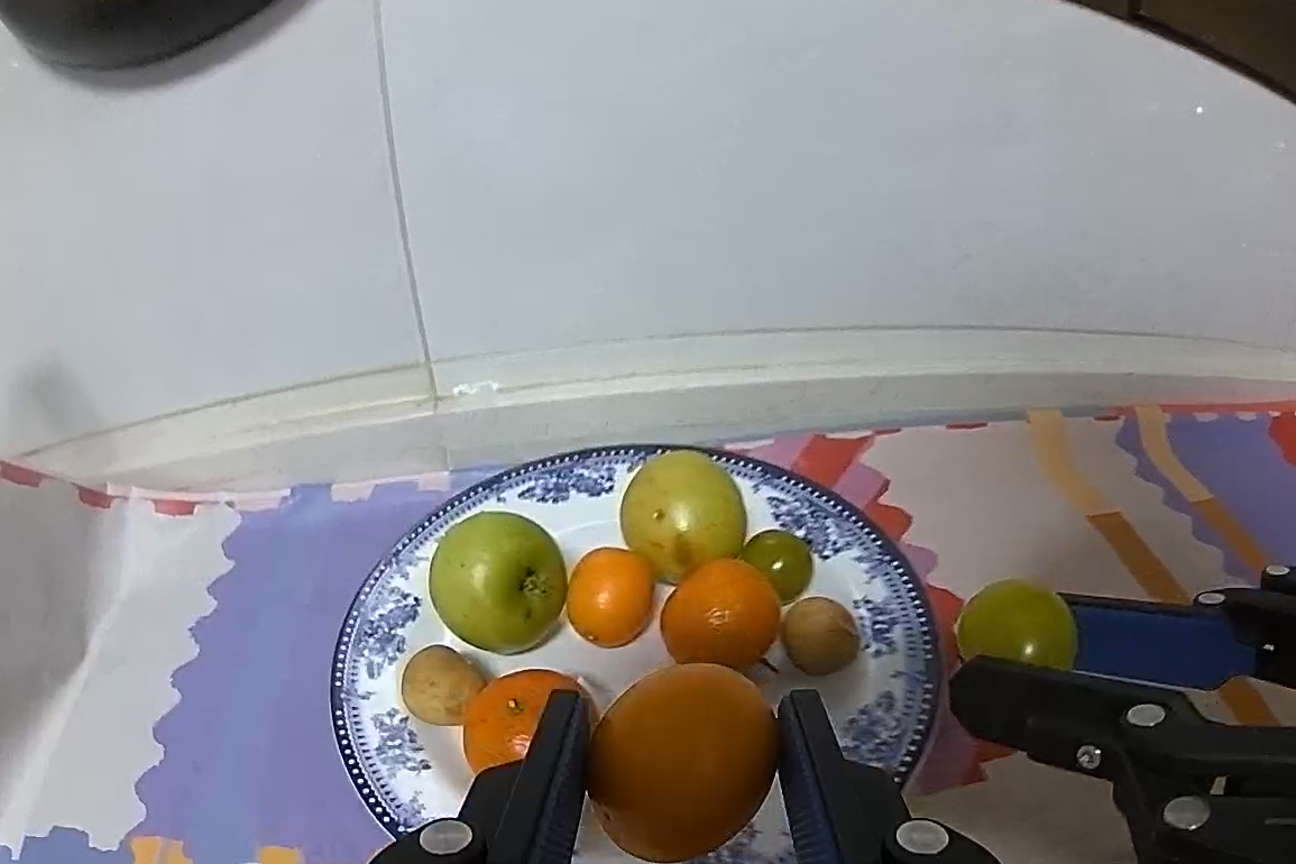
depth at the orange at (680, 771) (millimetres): 104
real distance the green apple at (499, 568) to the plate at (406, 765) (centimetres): 7.2
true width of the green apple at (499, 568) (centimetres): 4.8
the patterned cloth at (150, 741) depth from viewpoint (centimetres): 20.6
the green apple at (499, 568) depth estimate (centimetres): 22.3
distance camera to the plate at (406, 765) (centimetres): 19.8
